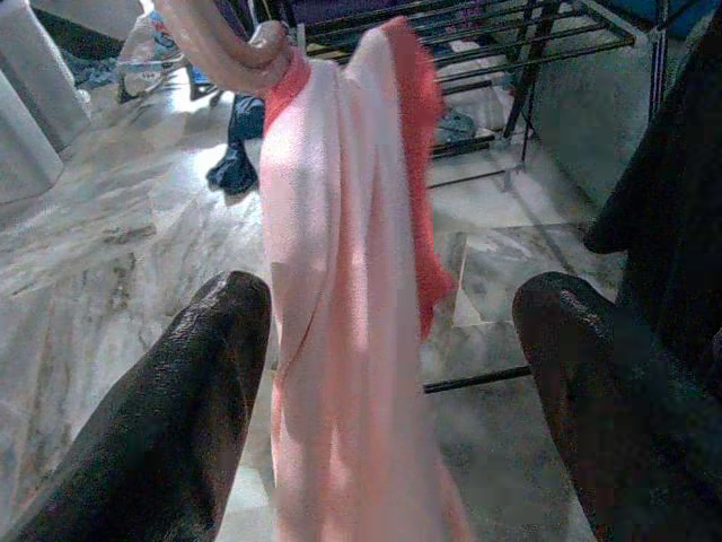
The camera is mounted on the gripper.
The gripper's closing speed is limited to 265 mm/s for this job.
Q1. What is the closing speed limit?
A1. The closing speed limit is 265 mm/s.

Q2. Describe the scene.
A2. A pink cloth with red-pink parts hangs between two black gripper fingers, above a marbled grey and white floor. A dark metal rack stands behind it, and a dark blue fabric item lies on the floor. More items are scattered in the background.

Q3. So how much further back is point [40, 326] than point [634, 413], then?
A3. approx. 39.3 inches

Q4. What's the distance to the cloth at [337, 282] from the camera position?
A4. approx. 4.9 inches

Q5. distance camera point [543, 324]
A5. approx. 3.5 inches

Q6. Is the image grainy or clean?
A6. Grainy

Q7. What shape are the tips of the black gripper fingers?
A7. The tips of the black gripper fingers are rounded.

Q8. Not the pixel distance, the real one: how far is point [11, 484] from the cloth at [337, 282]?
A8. approx. 39.6 inches

